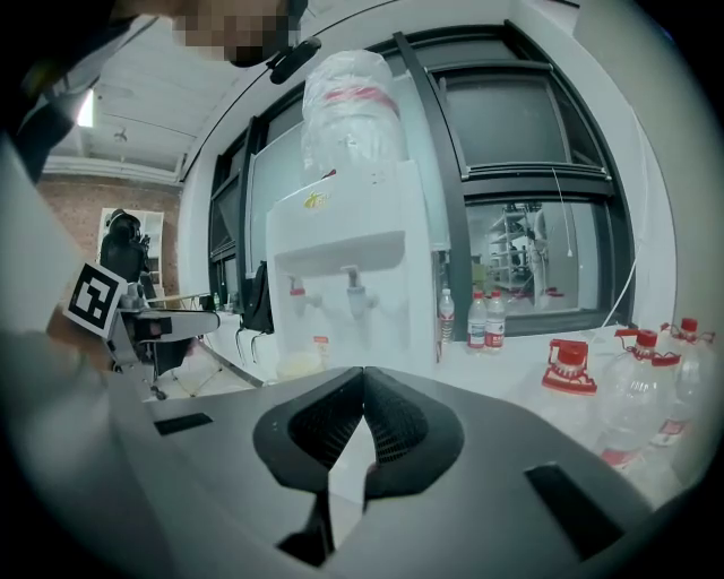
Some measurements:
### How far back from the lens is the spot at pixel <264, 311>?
99.3 centimeters

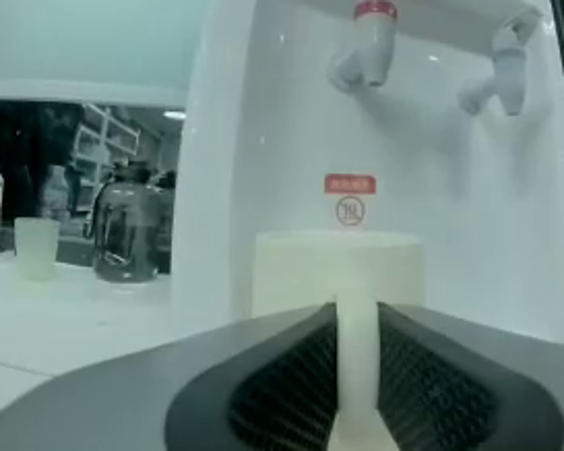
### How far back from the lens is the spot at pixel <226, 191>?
14.8 centimeters

